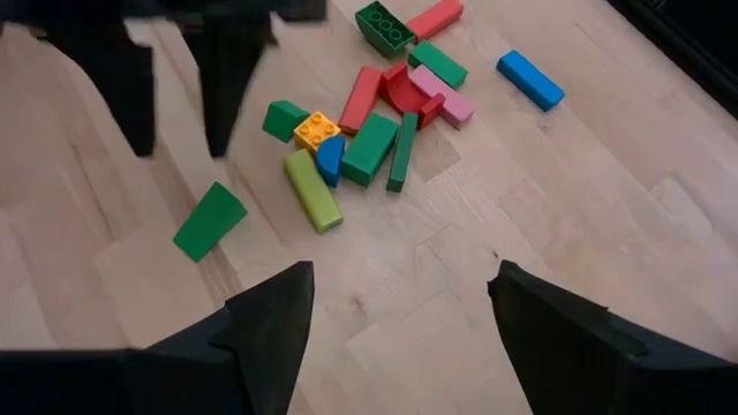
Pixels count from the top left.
the yellow studded square seen at x=316, y=128 camera distance (inches): 13.7
the green block seen at x=219, y=212 width, estimated (inches): 1.3
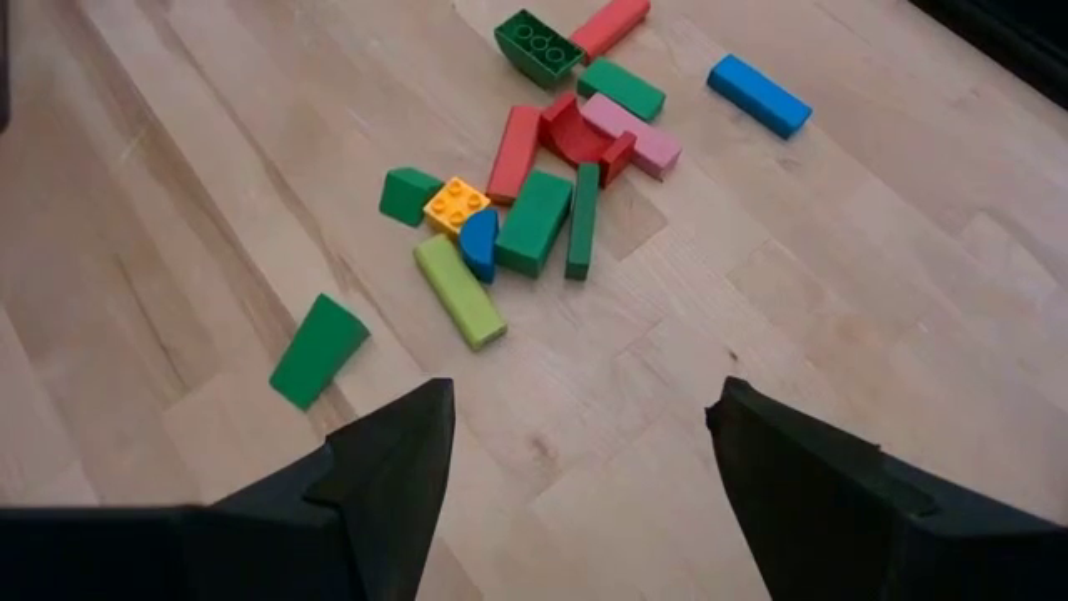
the yellow studded square seen at x=458, y=201 camera distance (inches): 13.8
